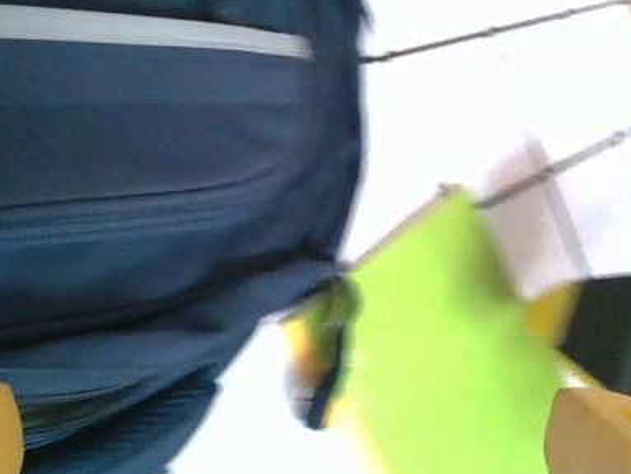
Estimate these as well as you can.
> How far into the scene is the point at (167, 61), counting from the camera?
Roughly 21.4 cm
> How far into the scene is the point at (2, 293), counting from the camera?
Roughly 18.6 cm
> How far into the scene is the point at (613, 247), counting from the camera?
Roughly 46.6 cm
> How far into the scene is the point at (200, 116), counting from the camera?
Roughly 21.8 cm
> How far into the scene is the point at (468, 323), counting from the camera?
Roughly 36.8 cm
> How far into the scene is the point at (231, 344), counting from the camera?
Roughly 23.1 cm
